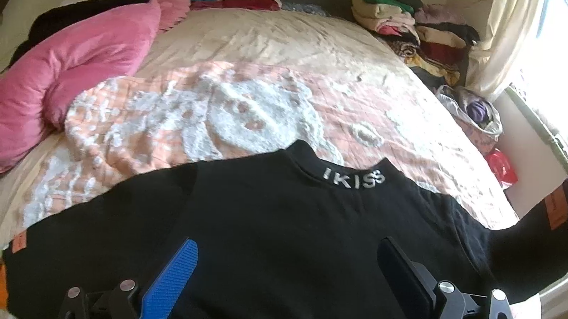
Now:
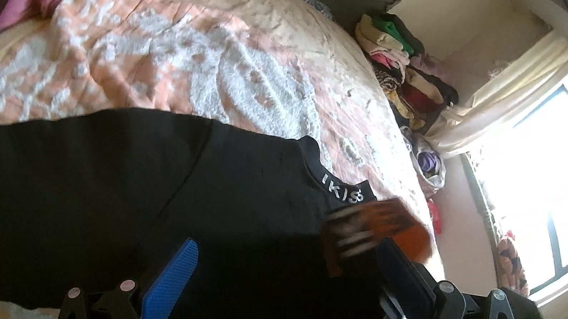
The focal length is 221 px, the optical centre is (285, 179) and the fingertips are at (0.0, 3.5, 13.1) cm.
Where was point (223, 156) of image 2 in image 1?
[210, 187]
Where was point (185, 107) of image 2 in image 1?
[181, 159]
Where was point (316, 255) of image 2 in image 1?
[320, 250]
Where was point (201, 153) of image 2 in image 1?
[192, 190]
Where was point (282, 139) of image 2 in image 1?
[269, 153]
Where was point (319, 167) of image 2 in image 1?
[319, 164]
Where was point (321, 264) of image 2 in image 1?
[326, 258]
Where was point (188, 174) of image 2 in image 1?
[181, 209]
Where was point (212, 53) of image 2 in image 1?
[198, 104]
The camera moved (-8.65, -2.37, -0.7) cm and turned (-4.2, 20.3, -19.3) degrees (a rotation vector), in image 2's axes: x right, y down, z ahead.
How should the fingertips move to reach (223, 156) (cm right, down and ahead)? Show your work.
In image 1: (210, 187)
Lens distortion: small
Without the rotation = (210, 187) rotated by (4.2, -20.3, 19.3) degrees = (112, 125)
Shift in x = 112 − 223 = -111 px
Pixels from centre = 112 − 285 = -173 px
Depth = (focal length × move right − pixels from centre × move ahead) / shift = (221 × (-8.65) − (-173) × (-0.7)) / (-111) = (-1911.65 − 121.1) / (-111) = -2032.75 / (-111) = 18.3 cm
Right of the camera ≈ -5.3 cm
Down from the camera ≈ -2.0 cm
From the fingertips = (right, down, depth) − fingertips = (-5.3, -2.0, 18.3) − (0.0, 3.5, 13.1) = (-5.3, -5.5, 5.2) cm
Would the fingertips close on that exact spot? no
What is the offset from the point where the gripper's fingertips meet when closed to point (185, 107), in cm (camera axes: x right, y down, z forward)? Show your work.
In image 1: (181, 159)
Lens distortion: noticeable, but triangulation still works here
Without the rotation = (181, 159) rotated by (4.2, -20.3, 19.3) degrees = (80, 75)
Shift in x = 80 − 185 = -105 px
Pixels from centre = 80 − 285 = -205 px
Depth = (focal length × move right − pixels from centre × move ahead) / shift = (221 × (-8.65) − (-205) × (-0.7)) / (-105) = (-1911.65 − 143.5) / (-105) = -2055.15 / (-105) = 19.6 cm
Right of the camera ≈ -10.0 cm
Down from the camera ≈ -7.2 cm
From the fingertips = (right, down, depth) − fingertips = (-10.0, -7.2, 19.6) − (0.0, 3.5, 13.1) = (-10.0, -10.7, 6.5) cm
Would the fingertips close on that exact spot? no
